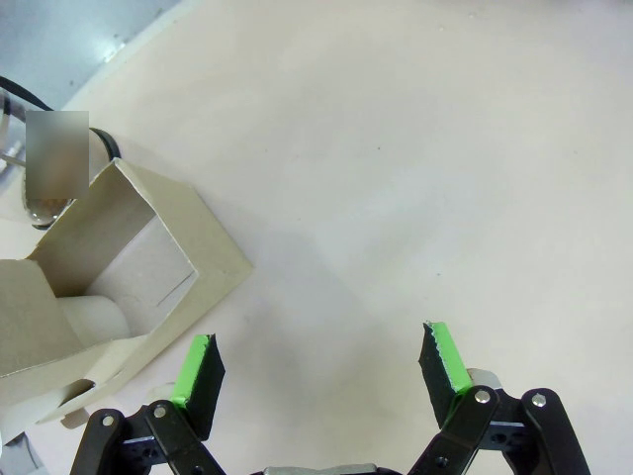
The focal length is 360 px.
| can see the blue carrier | Nope. |
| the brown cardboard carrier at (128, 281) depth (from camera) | 10 inches. |
